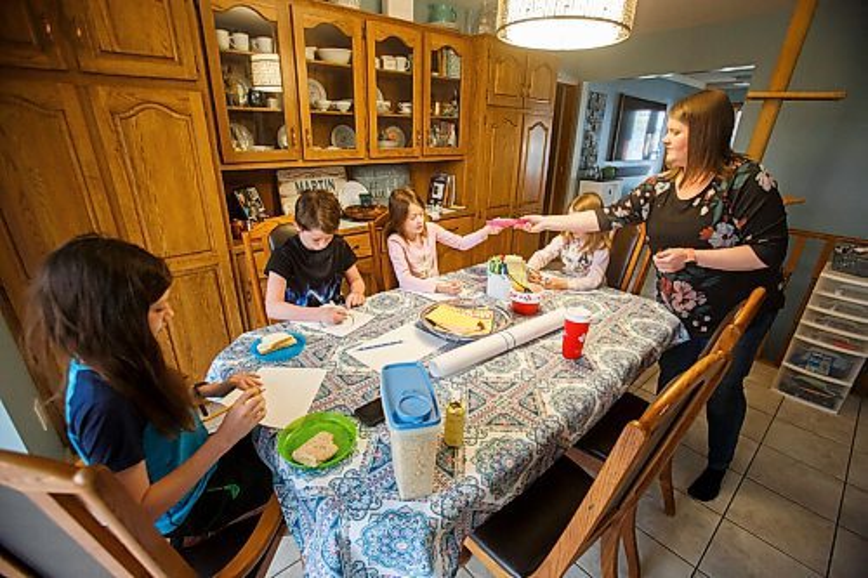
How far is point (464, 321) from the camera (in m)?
1.220
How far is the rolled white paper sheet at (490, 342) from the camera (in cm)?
108.3
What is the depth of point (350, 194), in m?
2.701
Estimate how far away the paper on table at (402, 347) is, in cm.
111.4
